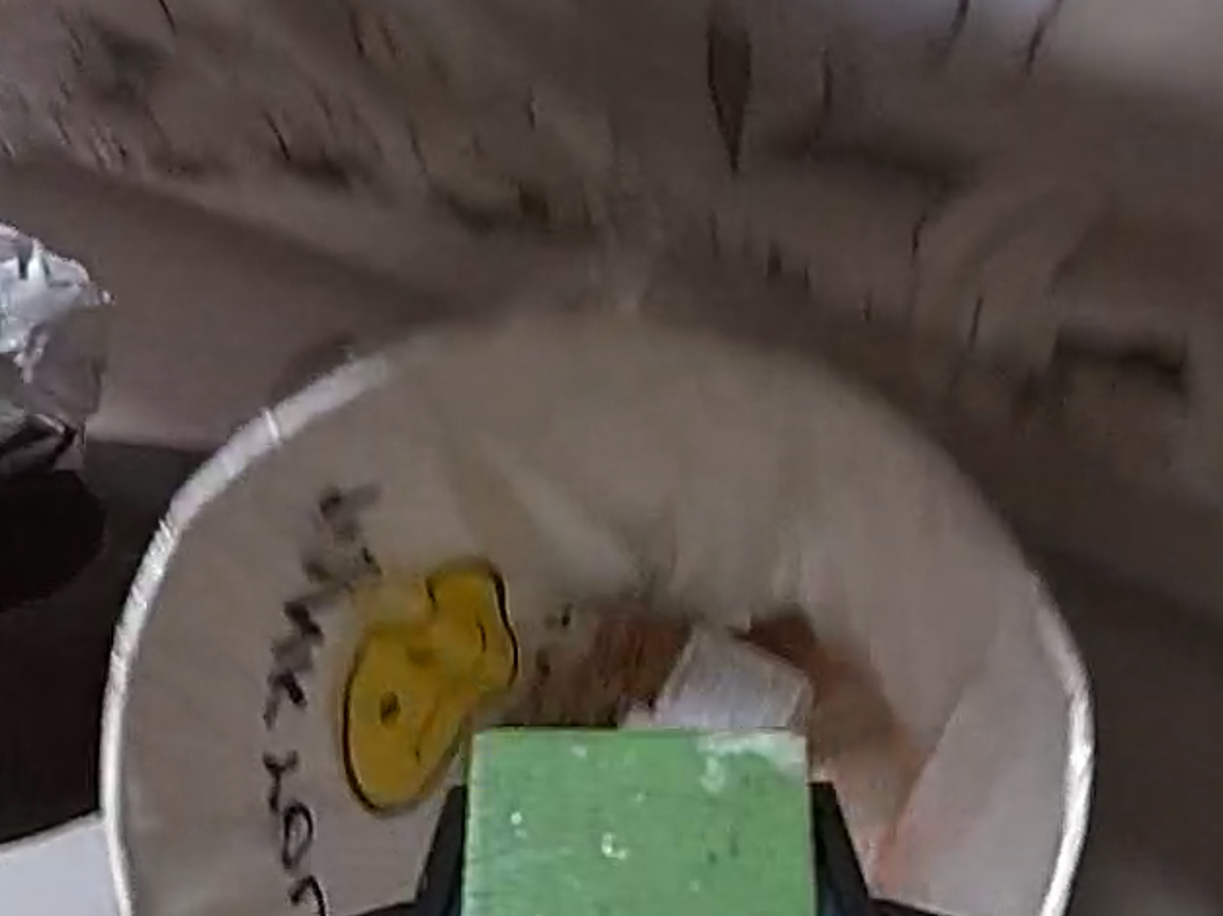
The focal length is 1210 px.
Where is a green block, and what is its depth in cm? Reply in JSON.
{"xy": [643, 893], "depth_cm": 9.4}
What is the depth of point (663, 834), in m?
0.097
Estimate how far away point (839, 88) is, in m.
0.156
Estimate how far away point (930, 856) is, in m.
0.412
